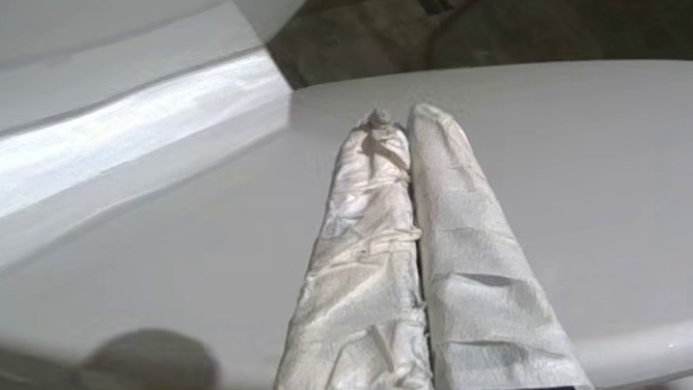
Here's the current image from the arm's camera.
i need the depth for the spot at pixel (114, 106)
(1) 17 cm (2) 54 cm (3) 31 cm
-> 2
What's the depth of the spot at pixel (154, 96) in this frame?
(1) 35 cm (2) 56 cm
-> 2
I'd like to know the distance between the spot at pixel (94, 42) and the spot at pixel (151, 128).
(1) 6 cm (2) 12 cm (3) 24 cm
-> 2
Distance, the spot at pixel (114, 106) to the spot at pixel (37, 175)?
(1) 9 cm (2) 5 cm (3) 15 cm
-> 1
